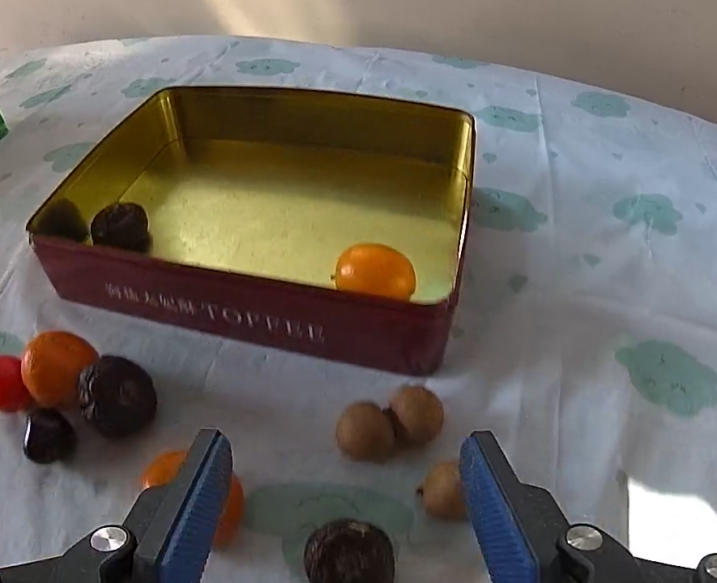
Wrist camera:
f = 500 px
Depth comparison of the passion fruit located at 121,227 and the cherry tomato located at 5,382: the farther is the passion fruit.
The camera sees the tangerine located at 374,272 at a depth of 24 cm.
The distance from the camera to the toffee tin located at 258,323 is 23 cm.
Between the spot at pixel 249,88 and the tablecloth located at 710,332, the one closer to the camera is the tablecloth located at 710,332.
